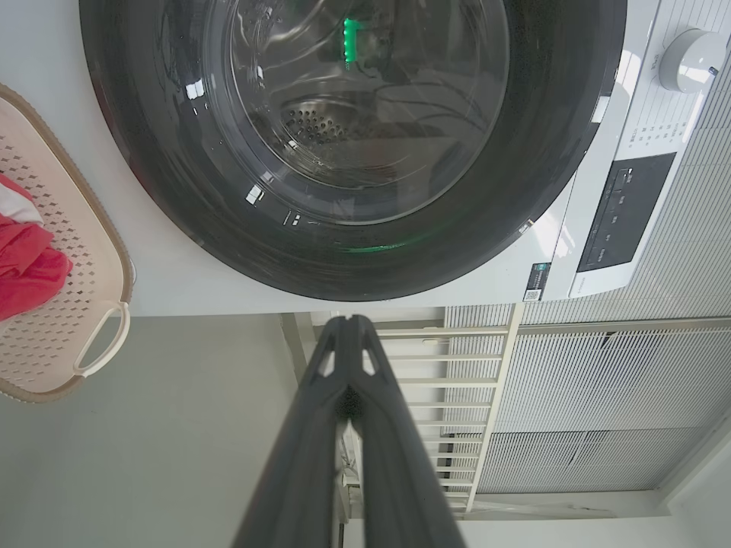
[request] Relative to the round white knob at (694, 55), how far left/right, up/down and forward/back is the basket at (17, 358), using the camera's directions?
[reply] left by 28 inches; down by 12 inches; forward by 2 inches
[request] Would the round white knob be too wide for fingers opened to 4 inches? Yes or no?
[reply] no
